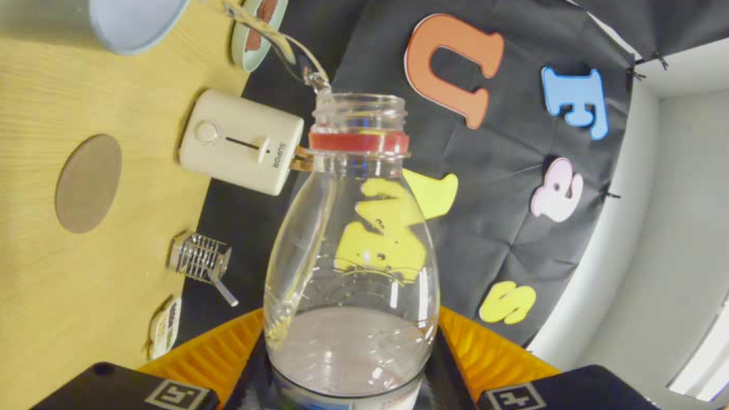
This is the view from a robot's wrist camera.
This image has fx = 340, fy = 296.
**Tell me the distance from the viewpoint to point (569, 126). Measure in centimetres. Number only.**
105.6

**Please verify whether the lens is less than 40 centimetres from the round brown coaster at (88, 182). Return a boolean.**
True

**i need the depth for the cream toaster at (242, 141)
Measure in centimetres. Number only.**
42.1

**How far would I have to move to get from the cream toaster at (242, 141) to the round brown coaster at (88, 182) in a straight line? Measure in centimetres. Number only.**
22.7

**Quick check: how far is point (157, 93) from point (636, 225)? Measure in centimetres. Number only.**
203.9

**Could you work out the distance between point (472, 90) and point (443, 160)? Measure in centimetres. Number only.**
24.8

**How far is point (443, 160) from me, looking through this camera? Measure in centimetres. Number only.**
92.7

